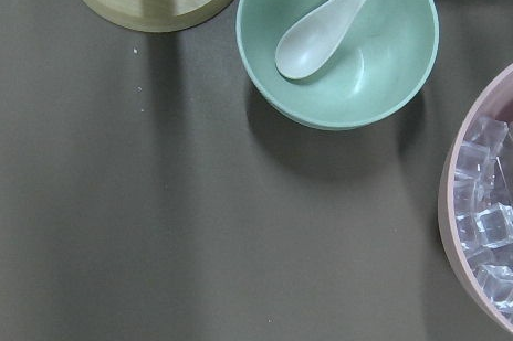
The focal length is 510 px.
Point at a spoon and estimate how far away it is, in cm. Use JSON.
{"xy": [309, 44], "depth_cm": 37.8}
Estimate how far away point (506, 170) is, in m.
0.339
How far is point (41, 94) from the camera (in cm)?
38.2
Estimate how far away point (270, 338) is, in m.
0.370
